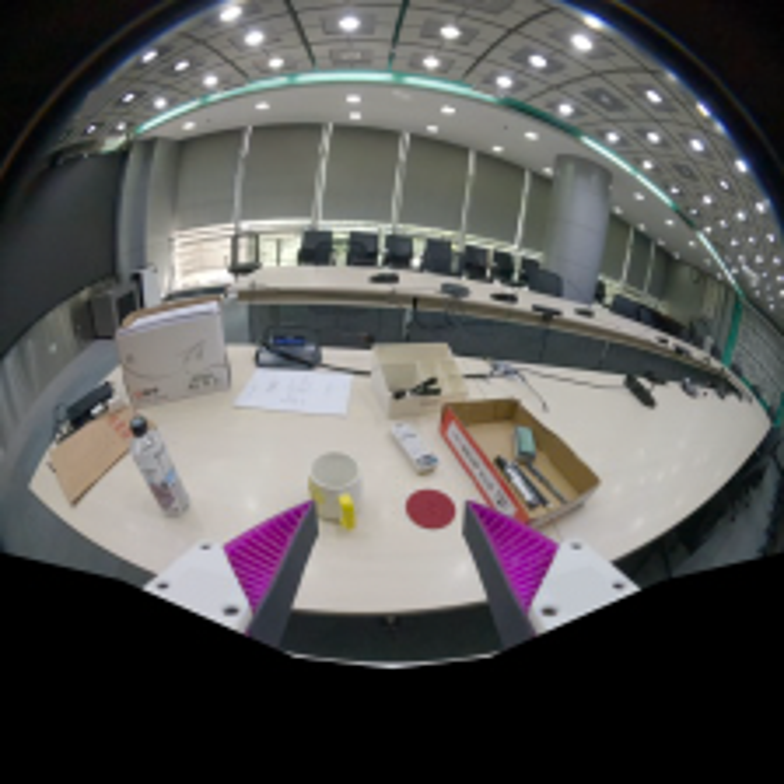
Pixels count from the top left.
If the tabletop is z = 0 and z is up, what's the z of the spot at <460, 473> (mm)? It's 0 mm up.
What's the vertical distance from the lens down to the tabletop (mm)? The camera is at 438 mm.
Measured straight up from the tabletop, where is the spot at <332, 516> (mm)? Its height is 17 mm.
